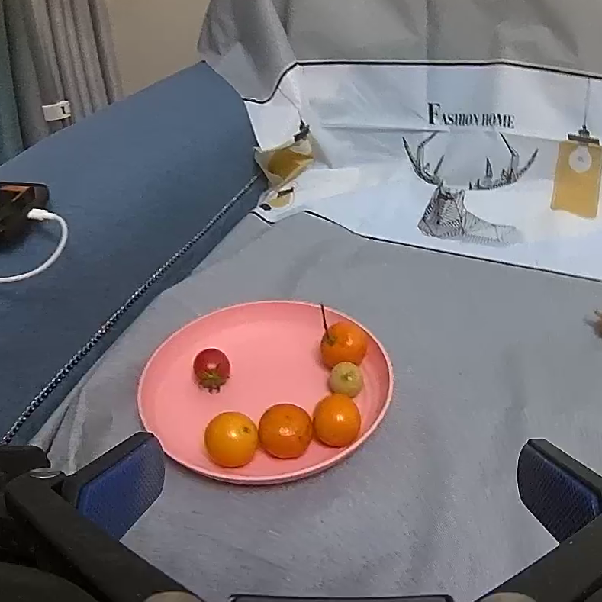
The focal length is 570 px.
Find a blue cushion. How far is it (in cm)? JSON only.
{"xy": [154, 176], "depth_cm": 54.1}
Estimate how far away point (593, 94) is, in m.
0.634
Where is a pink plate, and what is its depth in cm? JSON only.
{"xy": [268, 342], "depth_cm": 50.2}
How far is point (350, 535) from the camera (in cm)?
35.3
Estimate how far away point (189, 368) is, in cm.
47.3
